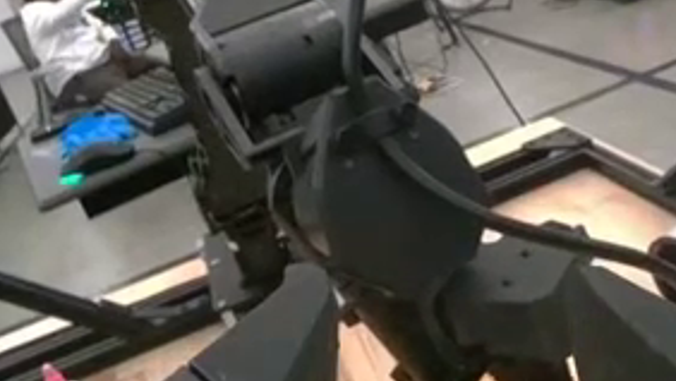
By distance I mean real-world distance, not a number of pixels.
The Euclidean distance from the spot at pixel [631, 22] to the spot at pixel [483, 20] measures 120.6 cm.
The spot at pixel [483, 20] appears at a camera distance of 516.4 cm.
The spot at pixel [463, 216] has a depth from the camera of 29.0 cm.
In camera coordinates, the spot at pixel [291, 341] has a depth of 8.1 cm.
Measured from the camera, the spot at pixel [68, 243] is 387.1 cm away.
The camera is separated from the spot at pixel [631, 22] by 416.5 cm.
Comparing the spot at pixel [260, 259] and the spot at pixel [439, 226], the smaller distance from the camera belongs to the spot at pixel [439, 226].
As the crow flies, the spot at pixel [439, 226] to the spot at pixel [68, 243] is 383.4 cm.
